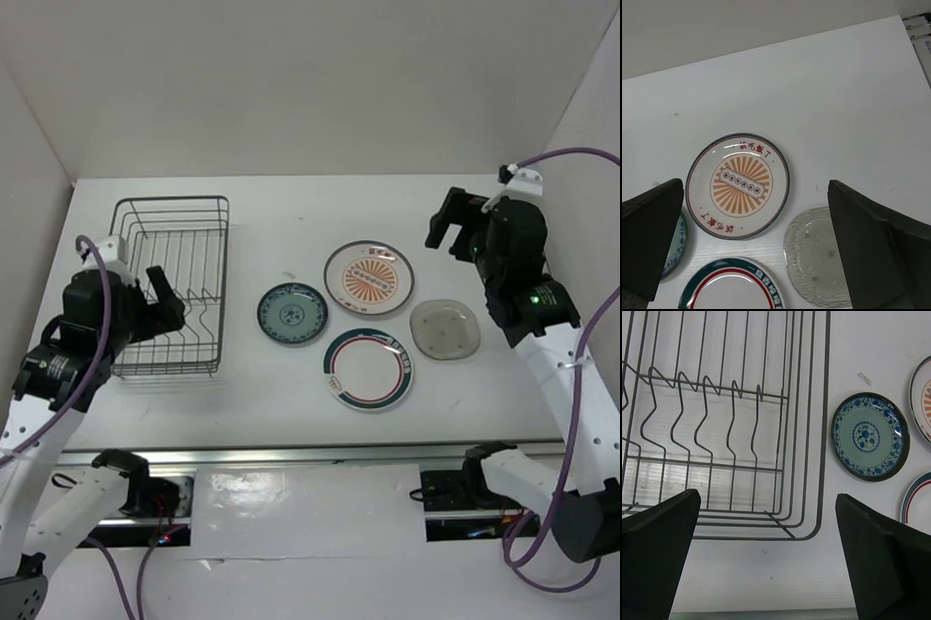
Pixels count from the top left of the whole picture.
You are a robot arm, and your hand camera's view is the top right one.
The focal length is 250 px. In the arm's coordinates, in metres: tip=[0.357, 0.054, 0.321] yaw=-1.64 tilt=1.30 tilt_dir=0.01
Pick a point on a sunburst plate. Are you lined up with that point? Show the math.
Sunburst plate: at (738, 186)
Spot straight below the gripper: (807, 237)
Offset right in the image ≈ -0.123 m
Offset up in the image ≈ 0.093 m
Image right, in the arm's axes = (cos(yaw), sin(yaw)) = (cos(-1.64), sin(-1.64)) = (-0.069, -0.998)
Image up, in the arm's axes = (-sin(yaw), cos(yaw)) = (0.998, -0.069)
Move = offset right * image right + offset up * image up = -0.123 * (-0.069, -0.998) + 0.093 * (0.998, -0.069) = (0.101, 0.116) m
Goal = tip + move = (0.357, 0.054) + (0.101, 0.116) = (0.458, 0.170) m
Length of the move = sqrt(0.101^2 + 0.116^2) = 0.154 m
Lined up (within 0.02 m)? 0.154 >= 0.02, so no
